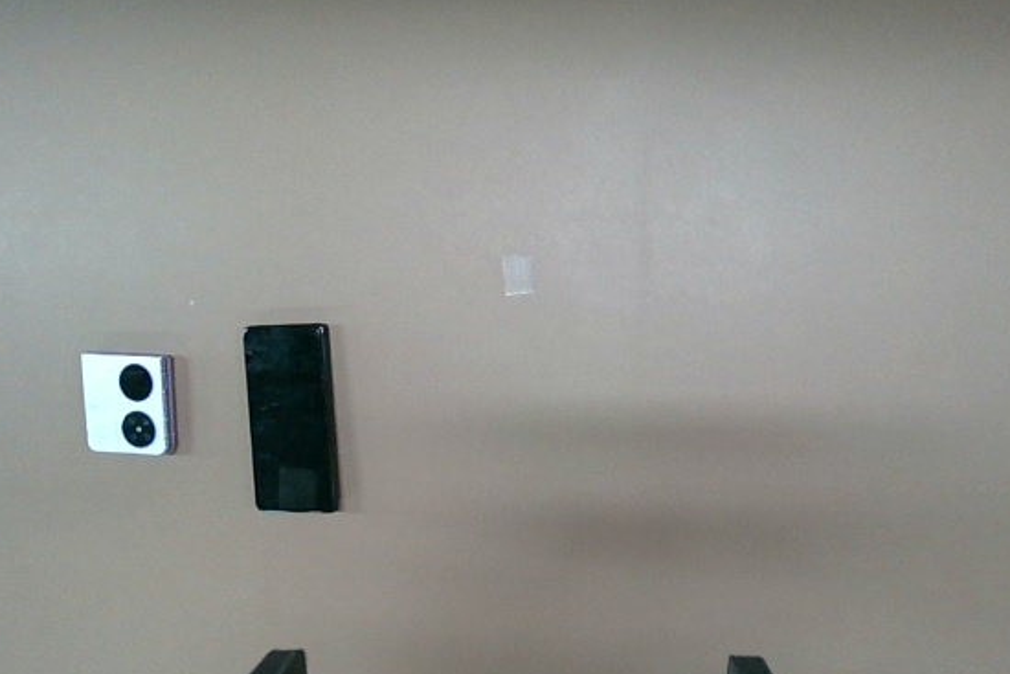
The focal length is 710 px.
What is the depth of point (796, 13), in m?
0.498
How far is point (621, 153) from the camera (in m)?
0.529
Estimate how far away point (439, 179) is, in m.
0.550
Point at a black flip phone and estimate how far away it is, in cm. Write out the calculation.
Position in the image: (287, 357)
Opposite edges: (285, 326), (297, 511)
Span in pixels = sqrt((297 - 285)**2 + (511 - 326)**2) = 185 px
True span ~ 15.6 cm
Distance = focal length * true span / span in pixels = 710 * 15.6 / 185 = 59.9 cm
